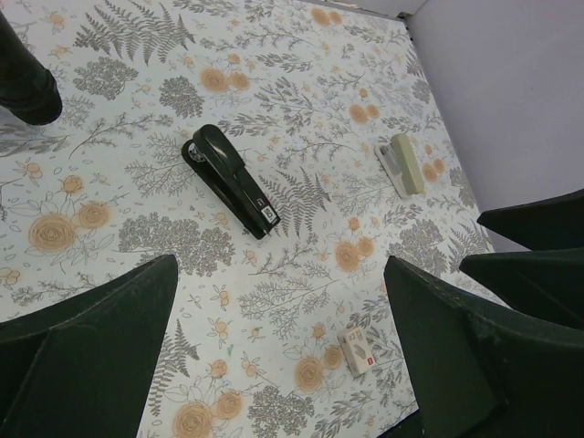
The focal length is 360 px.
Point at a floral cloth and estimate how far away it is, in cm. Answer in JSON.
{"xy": [307, 84], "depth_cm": 58.9}
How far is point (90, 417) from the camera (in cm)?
8.5
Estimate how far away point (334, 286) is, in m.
0.497
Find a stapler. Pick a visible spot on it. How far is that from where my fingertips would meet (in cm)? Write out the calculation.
Where the fingertips would meet: at (281, 265), depth ≈ 14.9 cm
Stapler: at (210, 154), depth ≈ 40.7 cm
Forward = object depth - fingertip depth = 40.7 - 14.9 = 25.8 cm
Right of the fingertips ≈ -8.3 cm
Down from the fingertips ≈ -9.5 cm
Distance = √(forward² + right² + down²) = √(25.8² + (-8.3)² + (-9.5)²) = 28.7 cm
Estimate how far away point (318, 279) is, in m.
0.488
